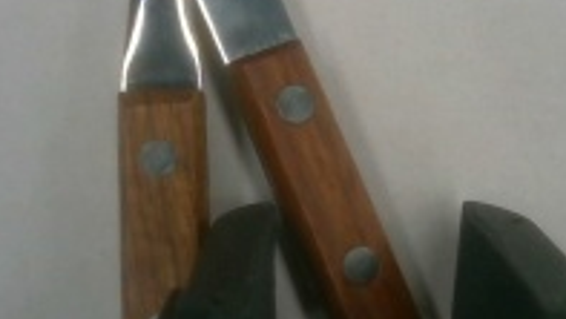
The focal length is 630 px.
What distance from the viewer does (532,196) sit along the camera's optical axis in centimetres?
11.0

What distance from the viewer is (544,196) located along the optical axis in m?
0.110

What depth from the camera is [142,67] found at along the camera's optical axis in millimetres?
101

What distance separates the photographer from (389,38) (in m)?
0.110

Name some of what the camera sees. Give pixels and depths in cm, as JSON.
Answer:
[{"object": "wooden-handled steel fork", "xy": [165, 170], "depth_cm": 9.6}, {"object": "wooden-handled steel knife", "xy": [334, 222], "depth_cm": 9.6}]

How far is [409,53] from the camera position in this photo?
0.110m

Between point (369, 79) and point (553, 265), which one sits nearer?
point (553, 265)

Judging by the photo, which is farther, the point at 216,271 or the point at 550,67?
the point at 550,67

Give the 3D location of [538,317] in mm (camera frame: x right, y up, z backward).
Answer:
(28, -17, -67)

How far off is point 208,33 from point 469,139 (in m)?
0.049

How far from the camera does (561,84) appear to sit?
0.363ft

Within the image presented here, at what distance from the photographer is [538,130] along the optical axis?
0.110 metres

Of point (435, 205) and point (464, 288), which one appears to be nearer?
point (464, 288)

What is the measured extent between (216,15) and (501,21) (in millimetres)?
50

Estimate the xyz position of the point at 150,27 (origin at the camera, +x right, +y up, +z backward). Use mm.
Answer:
(-21, 21, -102)

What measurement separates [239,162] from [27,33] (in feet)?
0.137

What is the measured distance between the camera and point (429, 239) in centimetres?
10.9

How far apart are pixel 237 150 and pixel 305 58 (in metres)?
0.021
